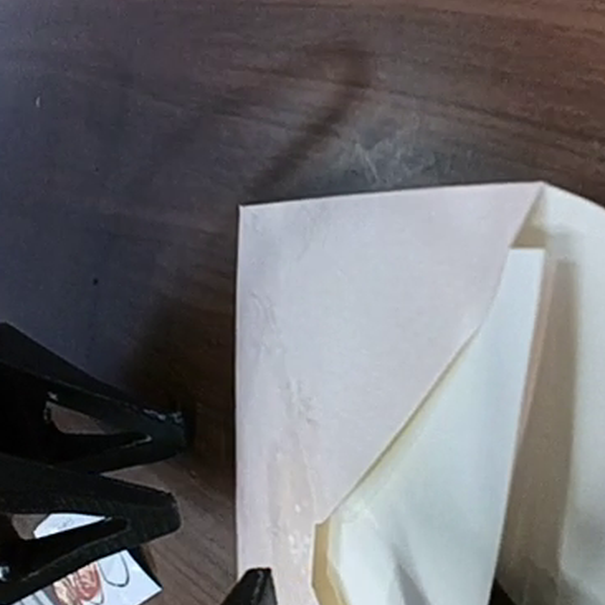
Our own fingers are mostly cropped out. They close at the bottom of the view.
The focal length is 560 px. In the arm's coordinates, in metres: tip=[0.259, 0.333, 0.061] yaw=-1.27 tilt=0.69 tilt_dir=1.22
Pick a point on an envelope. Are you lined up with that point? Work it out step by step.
Envelope: pixel (468, 402)
Where the gripper would land if lowered straight down: (467, 513)
Error right in the image ≈ 0.005 m
Error up in the image ≈ 0.031 m
Image right, in the arm's axes = (cos(yaw), sin(yaw)) = (cos(-1.27), sin(-1.27)) = (0.296, -0.955)
Image up, in the arm's axes = (-sin(yaw), cos(yaw)) = (0.955, 0.296)
Move = error right × image right + error up × image up = 0.005 × (0.296, -0.955) + 0.031 × (0.955, 0.296) = (0.031, 0.004) m
New position = tip + move = (0.259, 0.333) + (0.031, 0.004) = (0.290, 0.337) m
Length of the move = √(0.031² + 0.004²) = 0.031 m
Lined up (within 0.02 m)? 0.031 ≥ 0.02, so no
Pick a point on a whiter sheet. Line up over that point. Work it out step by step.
Whiter sheet: pixel (104, 590)
Where the gripper would land if lowered straight down: (467, 513)
Error right in the image ≈ -0.180 m
Error up in the image ≈ -0.088 m
Image right, in the arm's axes = (cos(yaw), sin(yaw)) = (cos(-1.27), sin(-1.27)) = (0.296, -0.955)
Image up, in the arm's axes = (-sin(yaw), cos(yaw)) = (0.955, 0.296)
Move = error right × image right + error up × image up = -0.180 × (0.296, -0.955) + (-0.088) × (0.955, 0.296) = (-0.137, 0.146) m
New position = tip + move = (0.259, 0.333) + (-0.137, 0.146) = (0.122, 0.479) m
Length of the move = √((-0.137)² + 0.146²) = 0.200 m
Already lined up (within 0.02 m)? 0.200 ≥ 0.02, so no
